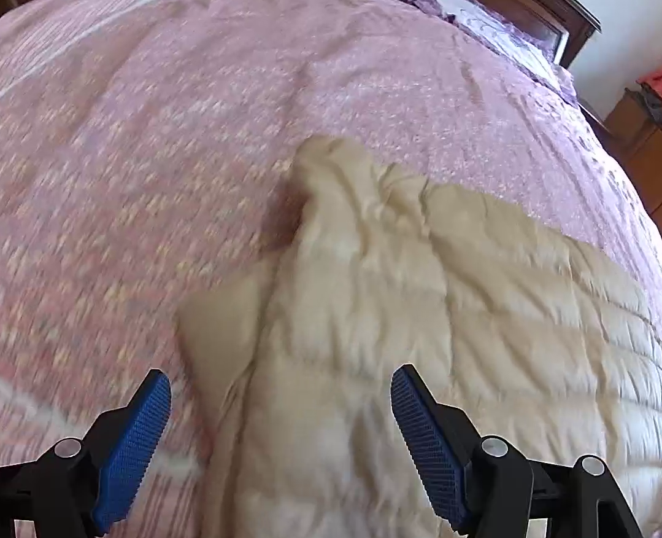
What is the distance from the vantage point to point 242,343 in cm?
14.3

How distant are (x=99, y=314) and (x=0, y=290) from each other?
60 mm

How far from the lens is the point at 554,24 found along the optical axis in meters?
1.365

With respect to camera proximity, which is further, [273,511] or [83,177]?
[83,177]

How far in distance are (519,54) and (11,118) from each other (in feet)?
5.334

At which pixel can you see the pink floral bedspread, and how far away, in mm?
[71, 164], 199 mm

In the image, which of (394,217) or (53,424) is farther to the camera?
(394,217)

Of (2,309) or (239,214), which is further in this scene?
(239,214)

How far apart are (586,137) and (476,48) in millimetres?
475

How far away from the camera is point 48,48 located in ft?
0.871

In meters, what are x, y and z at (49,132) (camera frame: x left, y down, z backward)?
(0.204, -0.105, -0.206)

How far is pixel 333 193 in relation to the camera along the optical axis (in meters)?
0.188

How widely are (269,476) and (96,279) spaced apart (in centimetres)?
13.3

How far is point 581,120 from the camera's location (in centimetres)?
117.8

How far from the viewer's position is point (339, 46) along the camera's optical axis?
48.1cm

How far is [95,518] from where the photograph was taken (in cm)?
5.0

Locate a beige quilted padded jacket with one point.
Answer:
(440,318)

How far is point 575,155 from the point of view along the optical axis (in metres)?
0.719

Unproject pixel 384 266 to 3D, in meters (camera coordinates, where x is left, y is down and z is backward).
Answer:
(-0.025, -0.001, -0.175)
